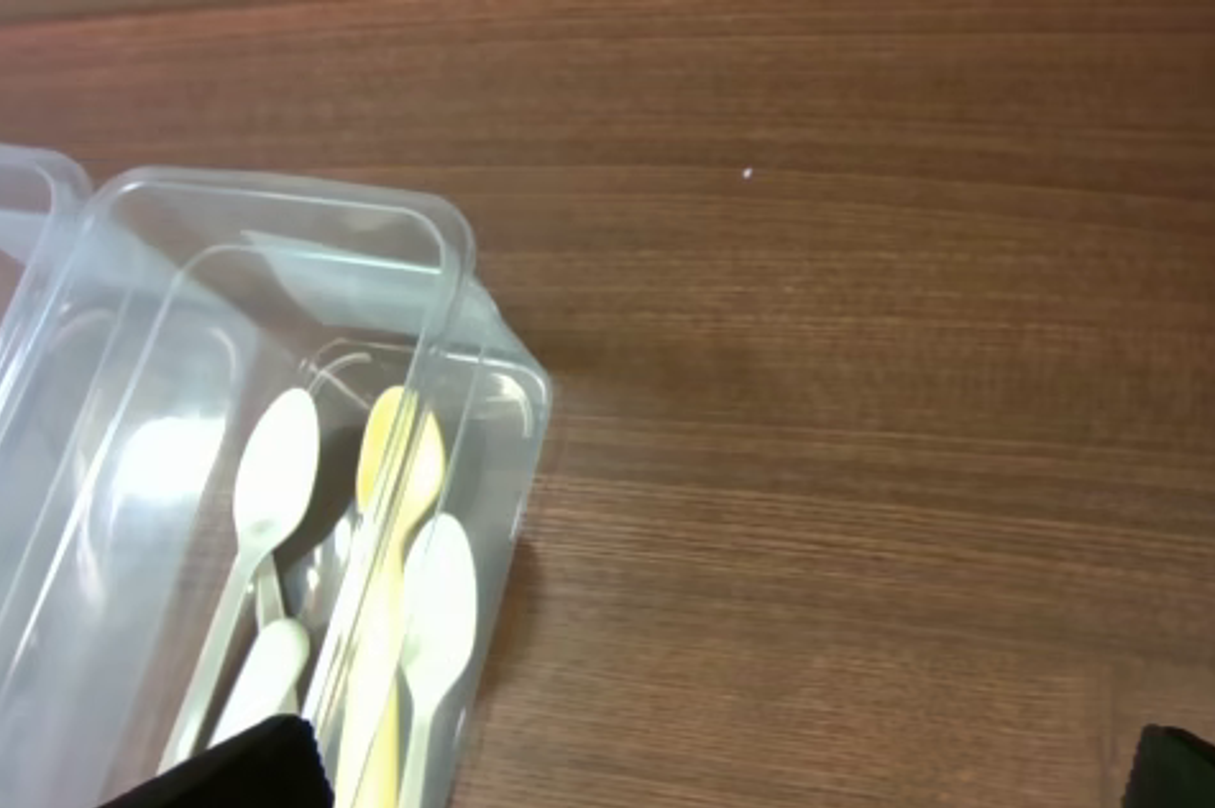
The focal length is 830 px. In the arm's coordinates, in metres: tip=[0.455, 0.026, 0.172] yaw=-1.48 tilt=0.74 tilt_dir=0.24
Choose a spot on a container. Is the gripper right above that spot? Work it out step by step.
Container: pixel (205, 290)
Spot straight below the gripper: (801, 729)
Offset right in the picture ≈ -0.205 m
Offset up in the picture ≈ 0.146 m
Picture right, in the arm's axes = (cos(yaw), sin(yaw)) = (cos(-1.48), sin(-1.48)) = (0.091, -0.996)
Picture up, in the arm's axes = (-sin(yaw), cos(yaw)) = (0.996, 0.091)
Move = offset right · picture right + offset up · picture up = -0.205 · (0.091, -0.996) + 0.146 · (0.996, 0.091) = (0.127, 0.217) m
Goal = tip + move = (0.455, 0.026) + (0.127, 0.217) = (0.582, 0.243) m
Length of the move = √(0.127² + 0.217²) = 0.251 m
Lined up (within 0.02 m)? 0.251 ≥ 0.02, so no
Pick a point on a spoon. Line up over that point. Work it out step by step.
Spoon: pixel (280, 456)
Spot straight below the gripper: (801, 729)
Offset right in the picture ≈ -0.187 m
Offset up in the picture ≈ 0.093 m
Picture right, in the arm's axes = (cos(yaw), sin(yaw)) = (cos(-1.48), sin(-1.48)) = (0.091, -0.996)
Picture up, in the arm's axes = (-sin(yaw), cos(yaw)) = (0.996, 0.091)
Move = offset right · picture right + offset up · picture up = -0.187 · (0.091, -0.996) + 0.093 · (0.996, 0.091) = (0.076, 0.195) m
Goal = tip + move = (0.455, 0.026) + (0.076, 0.195) = (0.531, 0.221) m
Length of the move = √(0.076² + 0.195²) = 0.209 m
Lined up to begin with (within 0.02 m)? 0.209 ≥ 0.02, so no
